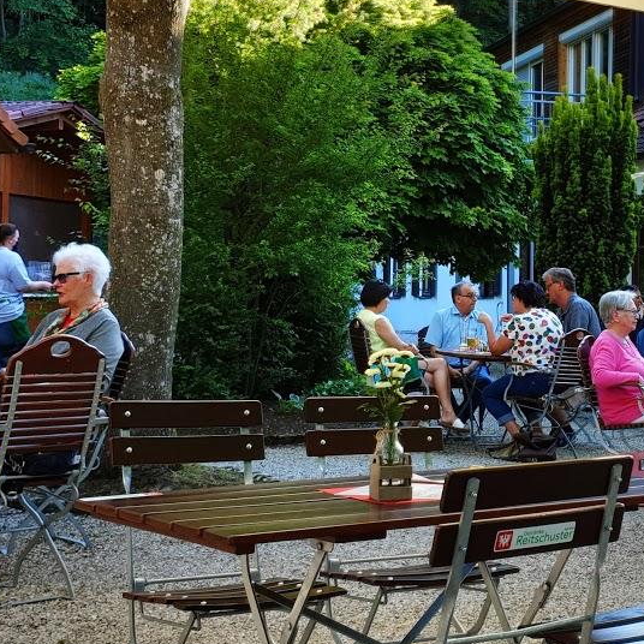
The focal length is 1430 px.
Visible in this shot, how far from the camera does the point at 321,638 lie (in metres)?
5.47

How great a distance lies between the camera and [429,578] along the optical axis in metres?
4.18

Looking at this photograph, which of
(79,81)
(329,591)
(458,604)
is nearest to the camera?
(329,591)

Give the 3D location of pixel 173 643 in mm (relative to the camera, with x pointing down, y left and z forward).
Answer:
(1200, 555, 5360)

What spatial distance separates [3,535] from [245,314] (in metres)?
6.29

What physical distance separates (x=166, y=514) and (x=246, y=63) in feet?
35.7

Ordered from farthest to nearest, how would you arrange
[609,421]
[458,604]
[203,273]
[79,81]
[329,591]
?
[79,81]
[203,273]
[609,421]
[458,604]
[329,591]

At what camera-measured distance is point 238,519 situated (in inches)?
132

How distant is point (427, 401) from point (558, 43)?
26.0 meters

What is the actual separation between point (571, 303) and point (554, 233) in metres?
8.17

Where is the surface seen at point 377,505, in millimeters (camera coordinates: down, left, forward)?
(466, -142, 3651)

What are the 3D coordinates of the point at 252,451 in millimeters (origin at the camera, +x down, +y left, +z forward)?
(392, 210, 4350)

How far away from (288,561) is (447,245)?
47.5ft

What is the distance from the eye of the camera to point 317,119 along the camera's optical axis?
13731 mm

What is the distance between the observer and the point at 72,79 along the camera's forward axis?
62.6ft

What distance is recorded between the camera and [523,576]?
22.5 ft

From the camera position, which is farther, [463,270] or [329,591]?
[463,270]

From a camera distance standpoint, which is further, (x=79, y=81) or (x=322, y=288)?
(x=79, y=81)

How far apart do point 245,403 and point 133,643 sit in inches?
42.0

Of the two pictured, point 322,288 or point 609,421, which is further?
point 322,288

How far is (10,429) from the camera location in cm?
604

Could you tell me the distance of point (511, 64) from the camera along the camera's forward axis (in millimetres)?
31387

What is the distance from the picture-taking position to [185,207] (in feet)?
44.7
